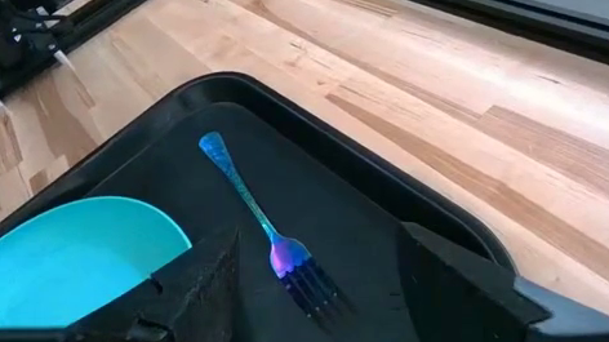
### What is the Euclidean distance between the surface at <315, 227> and the surface at <346, 60>? Reply in plain English.
The distance is about 180 mm.

### What is the Euclidean distance between the surface at <356, 1> and the surface at <186, 74>? Reply in plain English.
The distance is about 202 mm.

### What is the Euclidean distance between the surface at <276, 190> and the surface at <565, 32>? Reply in plain English.
The distance is about 245 mm.

### The surface at <565, 32> — depth? Reply in plain English.
The surface at <565, 32> sits about 317 mm away.

### When you look at this photo, can you tell me which of the two, the surface at <186, 74> or the surface at <315, 227>, is positioned farther away from the camera that took it? Reply in plain English.
The surface at <186, 74> is the farther one.

### In this image, is the surface at <276, 190> over 400 mm away from the camera?
no

### The surface at <356, 1>: less than 200 mm from camera?
no

